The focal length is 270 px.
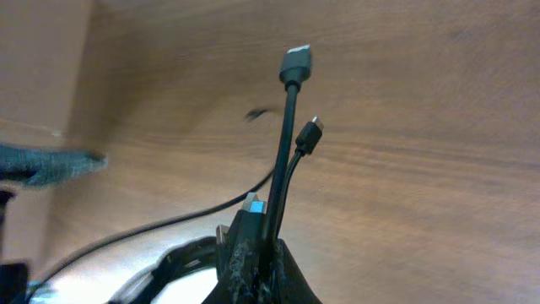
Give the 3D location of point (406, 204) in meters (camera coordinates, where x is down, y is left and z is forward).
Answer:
(0.060, -0.156, 0.306)

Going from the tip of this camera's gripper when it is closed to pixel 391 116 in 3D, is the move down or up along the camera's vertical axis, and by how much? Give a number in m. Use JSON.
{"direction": "up", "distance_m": 0.077}

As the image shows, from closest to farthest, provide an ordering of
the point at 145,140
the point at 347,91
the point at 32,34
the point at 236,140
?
the point at 347,91
the point at 236,140
the point at 145,140
the point at 32,34

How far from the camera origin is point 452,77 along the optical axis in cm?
30.1

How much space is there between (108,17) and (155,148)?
0.463 m

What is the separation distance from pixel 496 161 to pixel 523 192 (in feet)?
0.114

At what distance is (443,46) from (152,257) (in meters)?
0.559

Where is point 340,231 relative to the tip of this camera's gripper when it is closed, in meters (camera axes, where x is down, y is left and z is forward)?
(0.065, -0.090, 0.244)

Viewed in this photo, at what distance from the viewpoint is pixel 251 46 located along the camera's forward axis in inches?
18.08

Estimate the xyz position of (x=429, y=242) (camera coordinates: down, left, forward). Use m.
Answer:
(0.097, -0.172, 0.289)

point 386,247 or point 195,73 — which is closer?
point 386,247

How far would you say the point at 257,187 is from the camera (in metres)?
0.411

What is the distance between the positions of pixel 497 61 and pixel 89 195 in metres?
0.788

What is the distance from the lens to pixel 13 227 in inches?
27.14

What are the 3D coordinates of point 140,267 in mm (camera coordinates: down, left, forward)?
(222, 244, 521)

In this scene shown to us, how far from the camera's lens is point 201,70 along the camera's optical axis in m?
0.514

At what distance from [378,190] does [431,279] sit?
10.5 centimetres

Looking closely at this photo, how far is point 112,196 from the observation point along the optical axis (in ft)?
1.984

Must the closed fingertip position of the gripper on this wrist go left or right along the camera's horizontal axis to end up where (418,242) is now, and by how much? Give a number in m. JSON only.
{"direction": "right", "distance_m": 0.163}

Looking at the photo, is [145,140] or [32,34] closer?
[145,140]

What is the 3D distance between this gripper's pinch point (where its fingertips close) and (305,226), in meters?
0.280

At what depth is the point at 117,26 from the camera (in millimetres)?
710

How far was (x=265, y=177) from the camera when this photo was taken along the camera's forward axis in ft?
1.335

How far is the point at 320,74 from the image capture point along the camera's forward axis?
0.386 metres

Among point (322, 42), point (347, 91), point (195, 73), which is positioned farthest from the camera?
point (195, 73)

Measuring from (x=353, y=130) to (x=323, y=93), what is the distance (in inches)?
2.70

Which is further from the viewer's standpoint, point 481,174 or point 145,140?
point 145,140
